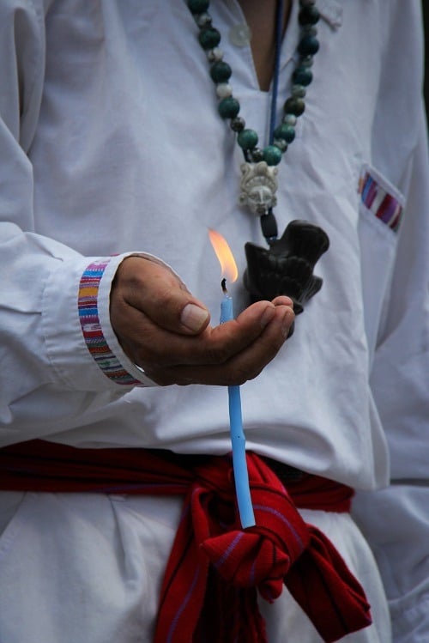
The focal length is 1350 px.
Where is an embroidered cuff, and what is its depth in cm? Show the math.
Location: (97, 332)
Edge pixels: (87, 267), (121, 384)
Size in the image = sqrt((121 - 87)^2 + (384 - 267)^2) = 122 px
Physical size ≈ 7.4 cm
Distance from the camera = focal length * physical size / size in the image = 1350 * 7.4 / 122 = 81.9 cm
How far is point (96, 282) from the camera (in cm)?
81.2
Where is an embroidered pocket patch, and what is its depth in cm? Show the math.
Location: (381, 197)
Edge pixels: (362, 168), (399, 226)
Size in the image = sqrt((399 - 362)^2 + (226 - 168)^2) = 69 px
Physical size ≈ 6.0 cm
Distance from the camera = focal length * physical size / size in the image = 1350 * 6.0 / 69 = 117.4 cm
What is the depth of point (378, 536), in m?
1.20
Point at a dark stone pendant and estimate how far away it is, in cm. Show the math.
Location: (287, 264)
Edge pixels: (251, 298), (323, 231)
Size in the image = sqrt((323 - 251)^2 + (298 - 231)^2) = 98 px
Physical size ≈ 7.0 cm
Distance from the camera = focal length * physical size / size in the image = 1350 * 7.0 / 98 = 96.4 cm
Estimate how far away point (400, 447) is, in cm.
122.2
